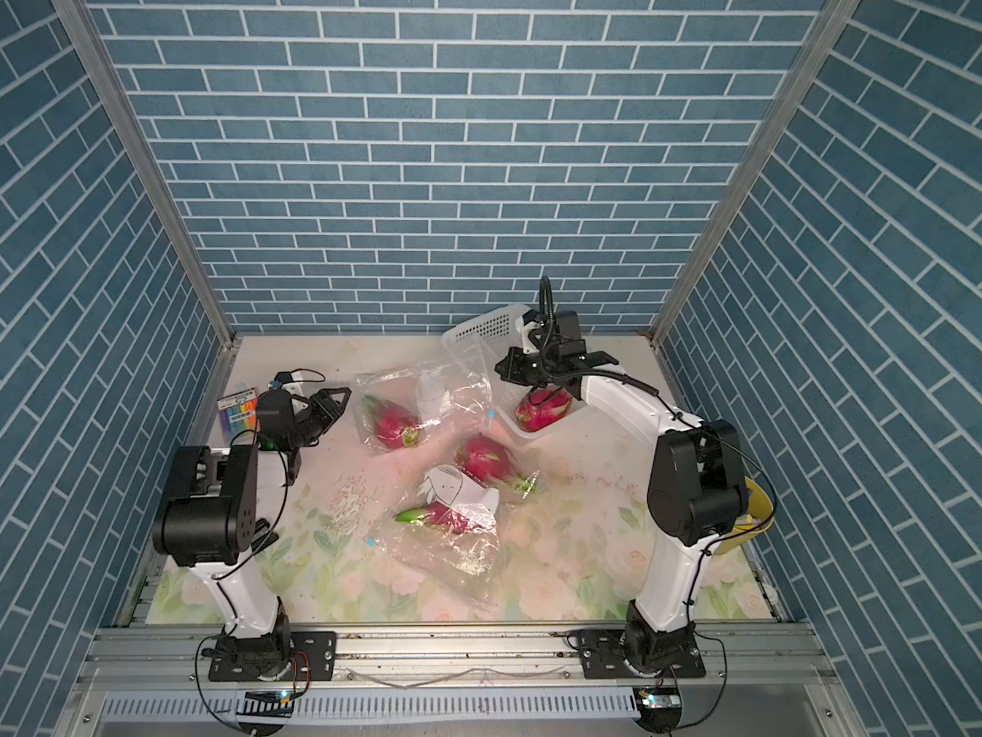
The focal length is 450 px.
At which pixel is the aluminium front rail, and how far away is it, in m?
(521, 683), 0.732 m
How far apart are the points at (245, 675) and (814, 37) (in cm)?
139.3
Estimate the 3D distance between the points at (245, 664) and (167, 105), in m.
0.96
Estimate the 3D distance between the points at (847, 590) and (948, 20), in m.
0.81
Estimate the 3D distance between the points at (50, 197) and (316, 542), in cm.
71.3
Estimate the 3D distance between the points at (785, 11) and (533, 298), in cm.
66.5
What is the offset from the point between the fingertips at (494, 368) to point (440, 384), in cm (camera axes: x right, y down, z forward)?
-11.2, 3.4, 7.3
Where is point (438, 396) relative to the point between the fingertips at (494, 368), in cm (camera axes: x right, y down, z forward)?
-11.8, 6.1, 5.7
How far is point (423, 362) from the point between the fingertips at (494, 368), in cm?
16.3
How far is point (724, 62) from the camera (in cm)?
78.2
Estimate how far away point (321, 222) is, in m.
1.01
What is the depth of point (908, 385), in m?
0.62
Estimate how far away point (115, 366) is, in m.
0.82
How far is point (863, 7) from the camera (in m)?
0.70
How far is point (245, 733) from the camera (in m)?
0.69
